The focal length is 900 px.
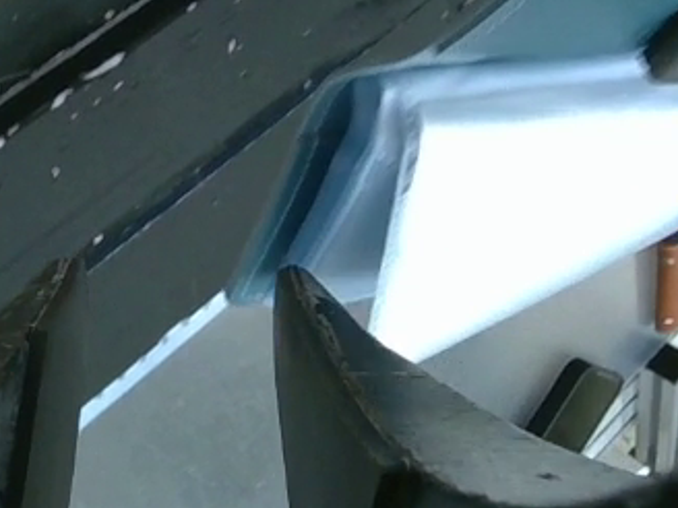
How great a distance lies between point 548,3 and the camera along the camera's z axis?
10.4 centimetres

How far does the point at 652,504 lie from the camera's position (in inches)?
1.53

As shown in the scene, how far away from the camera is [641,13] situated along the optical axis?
0.386ft

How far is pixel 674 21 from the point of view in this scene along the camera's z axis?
0.123 m

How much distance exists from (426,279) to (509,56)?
4.7cm

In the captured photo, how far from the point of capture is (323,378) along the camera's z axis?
100mm

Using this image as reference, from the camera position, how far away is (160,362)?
0.351m

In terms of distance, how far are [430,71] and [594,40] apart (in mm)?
21

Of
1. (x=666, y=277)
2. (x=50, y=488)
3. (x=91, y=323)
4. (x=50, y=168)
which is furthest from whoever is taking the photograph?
(x=666, y=277)

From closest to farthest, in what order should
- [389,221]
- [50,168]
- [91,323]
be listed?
[389,221] → [50,168] → [91,323]

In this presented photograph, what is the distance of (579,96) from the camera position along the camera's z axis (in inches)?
5.27

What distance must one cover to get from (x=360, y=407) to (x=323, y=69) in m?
0.270

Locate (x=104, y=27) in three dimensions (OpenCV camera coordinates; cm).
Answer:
(-7.6, -7.3, 27.5)

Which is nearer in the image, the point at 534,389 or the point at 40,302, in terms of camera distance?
the point at 40,302

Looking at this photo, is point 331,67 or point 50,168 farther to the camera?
point 331,67

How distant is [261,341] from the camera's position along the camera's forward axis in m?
0.393

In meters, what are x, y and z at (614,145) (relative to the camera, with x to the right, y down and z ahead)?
(0.042, -0.017, 0.147)

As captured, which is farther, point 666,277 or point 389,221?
point 666,277

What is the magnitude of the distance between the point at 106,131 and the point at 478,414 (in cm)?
22.2

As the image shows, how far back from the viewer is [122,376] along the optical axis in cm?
34.1

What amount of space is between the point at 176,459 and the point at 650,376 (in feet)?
1.610

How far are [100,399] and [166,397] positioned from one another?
34mm

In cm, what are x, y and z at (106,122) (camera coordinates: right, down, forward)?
(-7.7, -4.3, 28.4)
